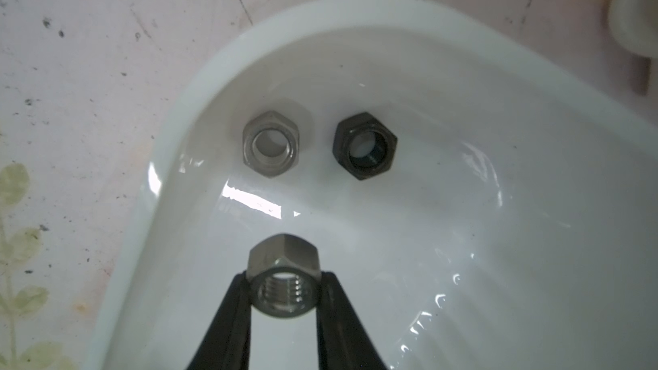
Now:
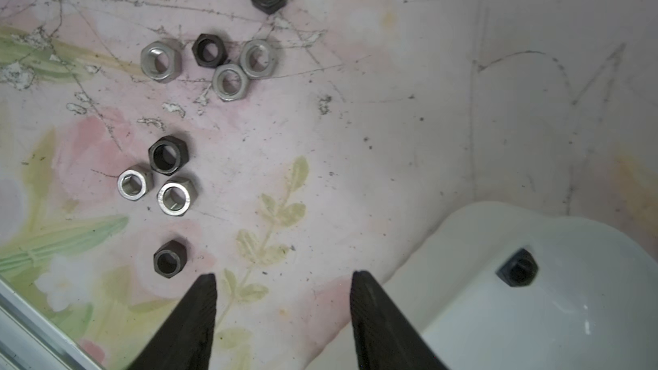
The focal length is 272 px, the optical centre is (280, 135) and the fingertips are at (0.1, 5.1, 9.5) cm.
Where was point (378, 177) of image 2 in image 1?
[102, 79]
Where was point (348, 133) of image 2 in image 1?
[13, 23]
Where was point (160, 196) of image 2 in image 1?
out of view
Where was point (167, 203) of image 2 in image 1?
out of view
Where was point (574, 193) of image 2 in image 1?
out of view
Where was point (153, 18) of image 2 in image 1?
out of view
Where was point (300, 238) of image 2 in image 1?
[44, 211]
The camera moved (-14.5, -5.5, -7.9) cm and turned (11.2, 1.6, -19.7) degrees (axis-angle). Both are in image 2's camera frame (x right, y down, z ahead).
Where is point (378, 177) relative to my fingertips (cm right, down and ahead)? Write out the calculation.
Same point in image 1: (102, 79)
Lens distortion: small
Corrected for the turn = (102, 79) rotated by (-11.2, -1.6, 19.7) degrees = (119, 75)
Shift in x = 119 - 378 = -259 px
Pixels from centre = 119 - 280 = -161 px
Depth = (focal length * move right - pixels from centre * move ahead) / shift = (272 * (-14.5) - (-161) * (-7.9)) / (-259) = (-3944 - 1271.9) / (-259) = -5215.9 / (-259) = 20.1 cm
Right of the camera ≈ 7.2 cm
Down from the camera ≈ 2.9 cm
Offset = (right, down, depth) - fingertips = (7.2, 2.9, 20.1) - (0.1, 5.1, 9.5) = (7.1, -2.2, 10.6) cm
Between the fingers? no
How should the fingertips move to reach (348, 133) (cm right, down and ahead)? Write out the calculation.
Same point in image 1: (13, 23)
Lens distortion: small
Corrected for the turn = (13, 23) rotated by (-11.2, -1.6, 19.7) degrees = (64, 1)
Shift in x = 64 - 348 = -284 px
Pixels from centre = 64 - 280 = -216 px
Depth = (focal length * move right - pixels from centre * move ahead) / shift = (272 * (-14.5) - (-216) * (-7.9)) / (-284) = (-3944 - 1706.4) / (-284) = -5650.4 / (-284) = 19.9 cm
Right of the camera = (x - centre x) * depth / focal length = (348 - 280) * 19.9 / 272 = 5.0 cm
Down from the camera = (y - centre y) * depth / focal length = (133 - 135) * 19.9 / 272 = -0.1 cm
Offset = (right, down, depth) - fingertips = (5.0, -0.1, 19.9) - (0.1, 5.1, 9.5) = (4.9, -5.2, 10.4) cm
Between the fingers? no
